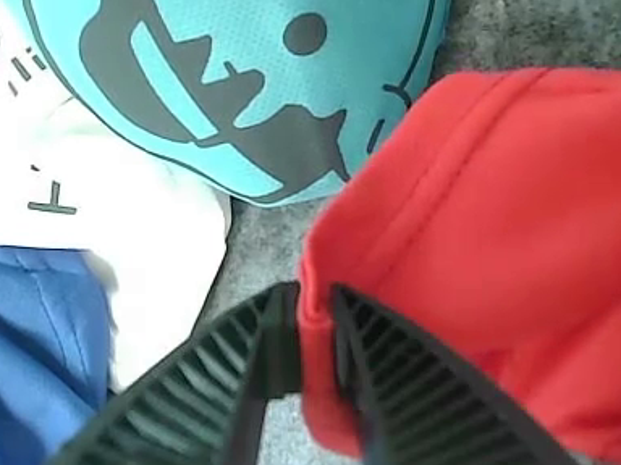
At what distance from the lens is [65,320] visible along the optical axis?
24.6 cm

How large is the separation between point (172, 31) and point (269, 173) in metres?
0.041

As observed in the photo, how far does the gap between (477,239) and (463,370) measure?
2.01 inches

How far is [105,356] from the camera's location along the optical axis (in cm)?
25.3

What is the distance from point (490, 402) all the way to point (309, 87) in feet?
0.323

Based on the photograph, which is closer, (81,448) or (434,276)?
(81,448)

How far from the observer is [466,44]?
0.215 metres

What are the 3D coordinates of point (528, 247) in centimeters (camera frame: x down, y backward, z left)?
(0.3, -14.9, -4.5)

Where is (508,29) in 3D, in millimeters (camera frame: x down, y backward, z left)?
(-60, -210, -59)

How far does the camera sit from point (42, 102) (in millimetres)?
227

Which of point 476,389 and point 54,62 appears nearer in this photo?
point 476,389

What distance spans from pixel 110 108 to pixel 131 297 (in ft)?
0.255

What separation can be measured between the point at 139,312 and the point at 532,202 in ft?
0.488

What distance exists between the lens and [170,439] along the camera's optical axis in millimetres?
93

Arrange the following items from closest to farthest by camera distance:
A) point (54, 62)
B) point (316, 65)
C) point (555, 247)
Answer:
1. point (555, 247)
2. point (316, 65)
3. point (54, 62)

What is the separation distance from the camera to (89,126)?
0.746 feet

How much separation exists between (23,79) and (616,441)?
20.0 centimetres

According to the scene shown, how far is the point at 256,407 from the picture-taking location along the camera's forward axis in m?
0.110

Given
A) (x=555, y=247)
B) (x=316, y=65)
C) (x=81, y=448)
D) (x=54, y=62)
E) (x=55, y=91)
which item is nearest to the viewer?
(x=81, y=448)

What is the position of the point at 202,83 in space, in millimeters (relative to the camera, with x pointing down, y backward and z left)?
(-35, -171, 25)

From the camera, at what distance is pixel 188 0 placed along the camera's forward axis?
6.33 inches

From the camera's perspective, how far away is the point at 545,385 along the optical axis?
0.175 meters

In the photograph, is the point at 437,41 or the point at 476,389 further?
the point at 437,41
